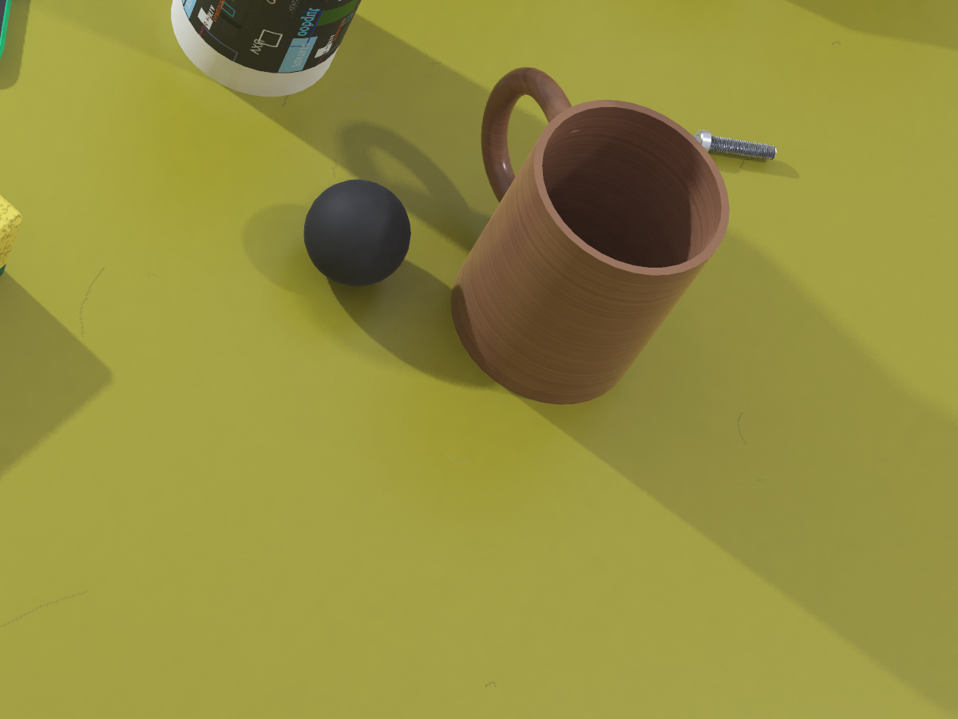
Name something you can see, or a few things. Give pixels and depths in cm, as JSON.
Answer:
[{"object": "ball", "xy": [357, 232], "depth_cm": 96.7}]

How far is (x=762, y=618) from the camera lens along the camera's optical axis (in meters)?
0.982

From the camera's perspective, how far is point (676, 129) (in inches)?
38.08

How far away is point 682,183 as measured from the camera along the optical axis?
979mm

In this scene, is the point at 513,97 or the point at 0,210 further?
the point at 513,97

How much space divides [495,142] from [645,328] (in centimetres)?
9.6

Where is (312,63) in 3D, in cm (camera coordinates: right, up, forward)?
(-6.2, 10.9, 102.0)

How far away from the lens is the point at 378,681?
0.918 m

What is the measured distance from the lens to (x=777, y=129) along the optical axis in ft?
3.631

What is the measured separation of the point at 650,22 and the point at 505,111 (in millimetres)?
134

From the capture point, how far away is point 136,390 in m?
0.944

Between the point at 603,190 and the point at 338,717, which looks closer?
the point at 338,717

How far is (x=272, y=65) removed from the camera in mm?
1012

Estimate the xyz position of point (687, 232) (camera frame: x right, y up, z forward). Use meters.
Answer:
(0.074, 0.045, 0.982)

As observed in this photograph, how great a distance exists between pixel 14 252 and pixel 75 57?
9.1 cm

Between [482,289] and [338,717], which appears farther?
[482,289]

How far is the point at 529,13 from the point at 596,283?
7.65 inches

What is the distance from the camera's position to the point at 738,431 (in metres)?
1.022
